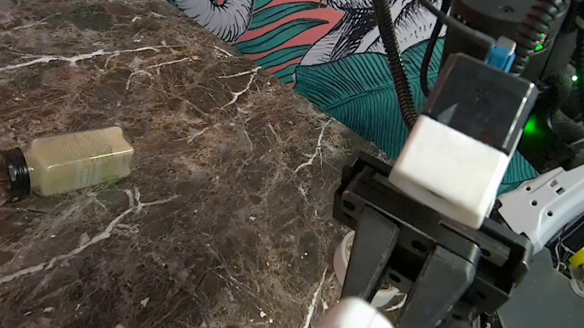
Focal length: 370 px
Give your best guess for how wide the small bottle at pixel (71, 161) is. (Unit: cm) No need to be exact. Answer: 5 centimetres
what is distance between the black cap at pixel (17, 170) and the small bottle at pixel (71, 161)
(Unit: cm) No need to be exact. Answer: 4 centimetres
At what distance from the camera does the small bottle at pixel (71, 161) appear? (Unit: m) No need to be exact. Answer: 0.36 metres
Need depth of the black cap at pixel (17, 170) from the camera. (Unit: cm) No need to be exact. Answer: 33 centimetres
